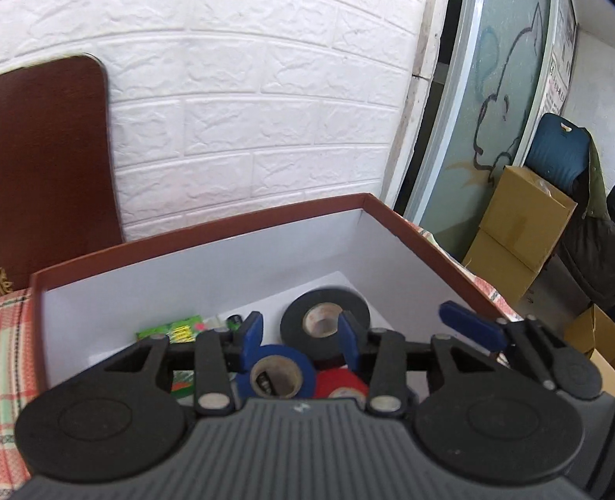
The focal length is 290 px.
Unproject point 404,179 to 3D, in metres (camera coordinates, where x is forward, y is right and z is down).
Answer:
(0.630, 0.223, -0.161)

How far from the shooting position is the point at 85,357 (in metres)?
0.173

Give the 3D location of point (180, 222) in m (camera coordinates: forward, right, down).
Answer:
(0.359, -0.169, -0.037)

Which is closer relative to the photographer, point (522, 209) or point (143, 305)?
point (143, 305)

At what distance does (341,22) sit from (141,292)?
1.333 feet

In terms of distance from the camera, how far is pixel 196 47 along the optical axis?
0.239m

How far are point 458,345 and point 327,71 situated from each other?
391 millimetres

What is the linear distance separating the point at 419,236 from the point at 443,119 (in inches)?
17.61

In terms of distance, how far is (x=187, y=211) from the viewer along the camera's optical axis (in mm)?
357

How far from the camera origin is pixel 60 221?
225 millimetres

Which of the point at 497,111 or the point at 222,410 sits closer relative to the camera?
the point at 222,410

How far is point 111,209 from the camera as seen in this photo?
261 millimetres

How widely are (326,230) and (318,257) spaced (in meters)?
0.034

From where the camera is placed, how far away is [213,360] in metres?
0.077

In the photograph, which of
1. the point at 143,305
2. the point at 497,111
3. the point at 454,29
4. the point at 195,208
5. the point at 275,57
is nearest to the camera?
the point at 143,305

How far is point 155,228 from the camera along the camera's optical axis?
339 mm

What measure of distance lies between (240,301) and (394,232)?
15.5 cm

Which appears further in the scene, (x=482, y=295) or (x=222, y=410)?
(x=482, y=295)

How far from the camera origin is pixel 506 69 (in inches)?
23.75

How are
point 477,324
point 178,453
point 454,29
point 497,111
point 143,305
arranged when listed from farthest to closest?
1. point 497,111
2. point 454,29
3. point 143,305
4. point 477,324
5. point 178,453

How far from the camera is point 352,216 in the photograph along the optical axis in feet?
0.909

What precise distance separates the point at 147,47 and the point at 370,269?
33.0cm

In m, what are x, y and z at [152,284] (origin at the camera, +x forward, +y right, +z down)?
(0.186, -0.111, 0.025)
